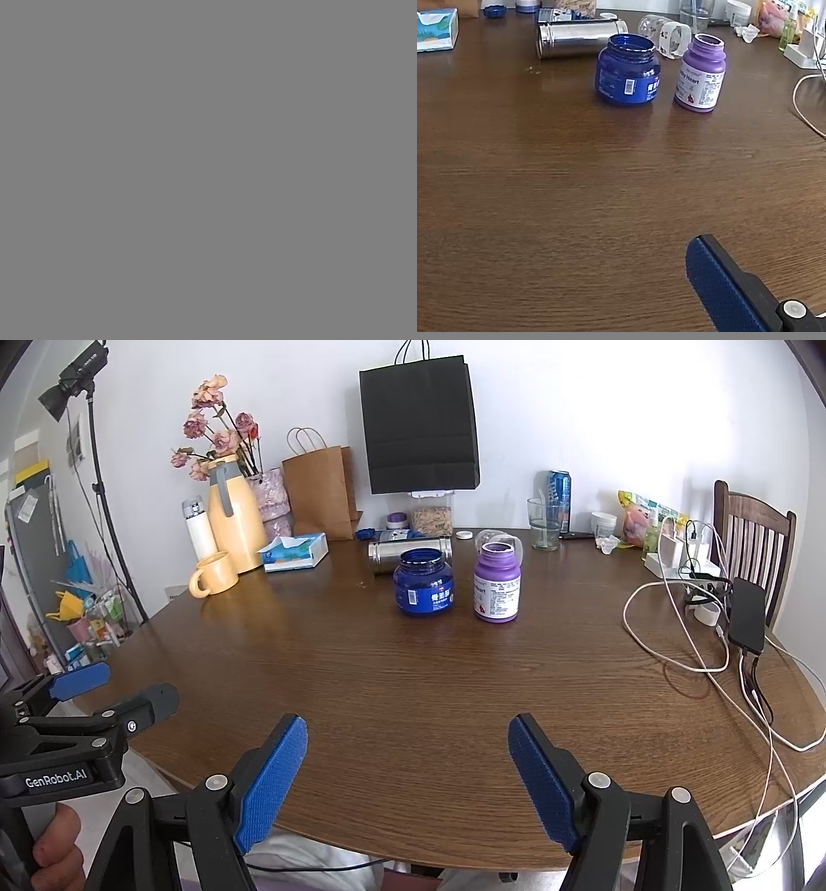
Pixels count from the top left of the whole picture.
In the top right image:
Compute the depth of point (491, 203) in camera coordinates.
The depth of point (491, 203) is 30.3 cm.
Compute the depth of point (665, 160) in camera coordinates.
The depth of point (665, 160) is 39.1 cm.
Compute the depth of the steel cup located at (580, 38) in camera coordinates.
The depth of the steel cup located at (580, 38) is 52.1 cm.
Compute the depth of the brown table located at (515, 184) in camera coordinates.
The depth of the brown table located at (515, 184) is 32.7 cm.
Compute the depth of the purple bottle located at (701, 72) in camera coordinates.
The depth of the purple bottle located at (701, 72) is 44.0 cm.
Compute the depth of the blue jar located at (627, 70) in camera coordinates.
The depth of the blue jar located at (627, 70) is 42.0 cm.
